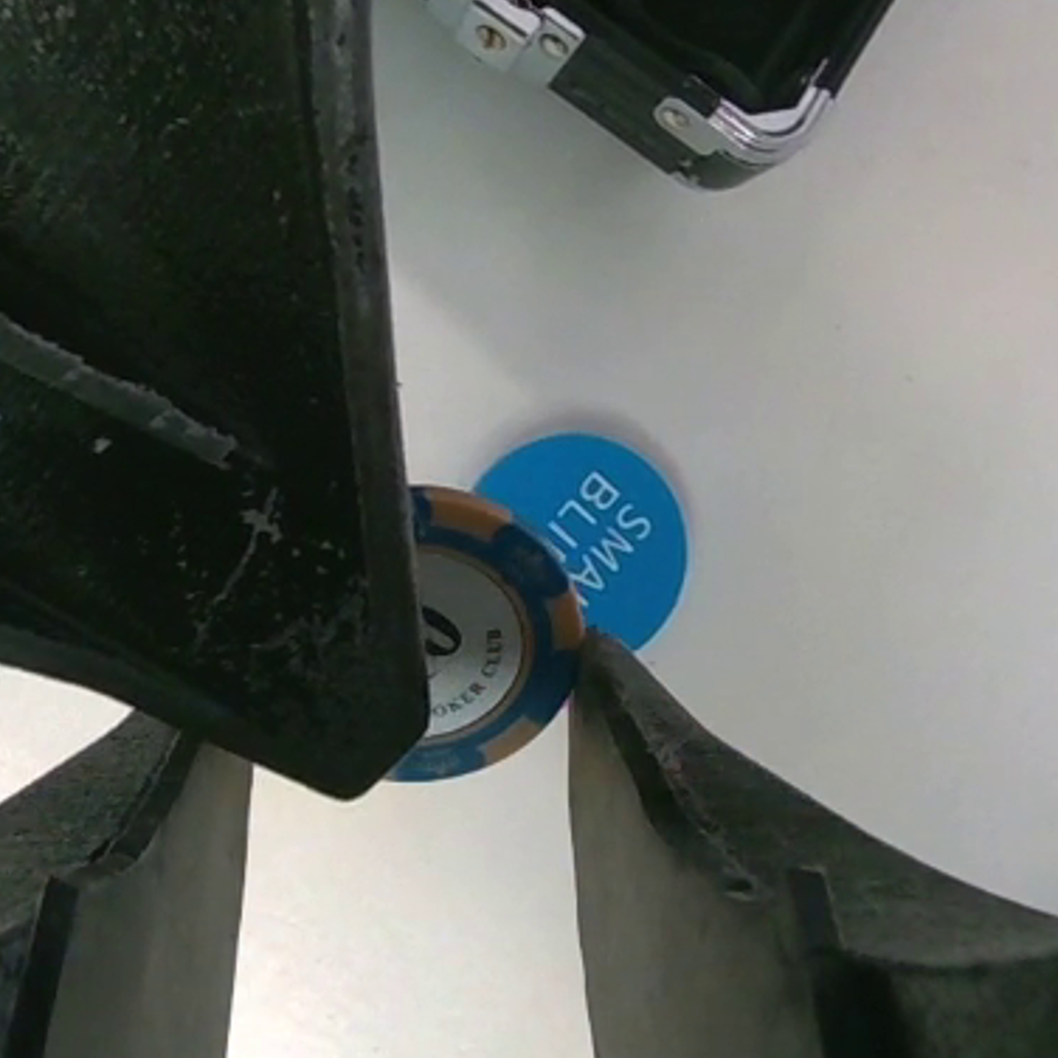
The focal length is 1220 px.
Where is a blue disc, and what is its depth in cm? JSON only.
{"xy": [581, 488], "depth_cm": 25.4}
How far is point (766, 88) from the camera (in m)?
0.23
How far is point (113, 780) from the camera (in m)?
0.10
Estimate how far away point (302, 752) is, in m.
0.11
